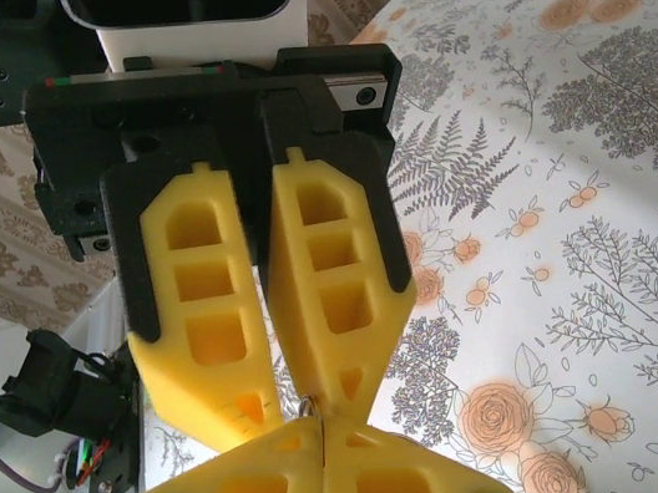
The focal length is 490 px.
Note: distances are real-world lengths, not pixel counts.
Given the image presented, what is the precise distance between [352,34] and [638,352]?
0.600m

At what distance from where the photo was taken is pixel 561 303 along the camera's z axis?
27.6 cm

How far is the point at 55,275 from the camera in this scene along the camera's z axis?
0.769m

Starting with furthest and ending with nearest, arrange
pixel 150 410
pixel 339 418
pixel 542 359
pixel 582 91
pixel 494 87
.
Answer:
pixel 150 410, pixel 494 87, pixel 582 91, pixel 542 359, pixel 339 418

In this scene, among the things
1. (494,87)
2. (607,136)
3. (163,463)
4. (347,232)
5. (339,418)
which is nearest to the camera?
(339,418)

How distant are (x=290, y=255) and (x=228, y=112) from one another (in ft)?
0.137

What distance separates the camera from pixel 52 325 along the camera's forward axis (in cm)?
81.8

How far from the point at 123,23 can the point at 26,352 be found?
431 millimetres

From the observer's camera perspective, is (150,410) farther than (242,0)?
Yes

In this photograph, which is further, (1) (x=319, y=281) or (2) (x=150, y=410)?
(2) (x=150, y=410)

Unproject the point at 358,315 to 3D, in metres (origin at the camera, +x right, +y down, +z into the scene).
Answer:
(0.006, 0.016, 0.109)

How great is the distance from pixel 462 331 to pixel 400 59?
33.9 cm

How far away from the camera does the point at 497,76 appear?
0.412 metres

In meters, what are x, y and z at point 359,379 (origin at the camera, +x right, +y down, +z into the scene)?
(0.006, 0.027, 0.098)

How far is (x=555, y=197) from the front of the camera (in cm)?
31.4

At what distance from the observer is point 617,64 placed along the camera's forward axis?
1.104 ft

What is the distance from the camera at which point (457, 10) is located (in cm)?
50.4

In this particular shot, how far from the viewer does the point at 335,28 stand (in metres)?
0.694

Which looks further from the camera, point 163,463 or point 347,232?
point 163,463

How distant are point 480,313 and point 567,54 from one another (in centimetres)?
21.6

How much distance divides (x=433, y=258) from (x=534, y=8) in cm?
24.8

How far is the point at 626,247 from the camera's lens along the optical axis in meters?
0.269

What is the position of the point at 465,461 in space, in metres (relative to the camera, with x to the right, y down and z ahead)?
(0.075, 0.118, 0.265)
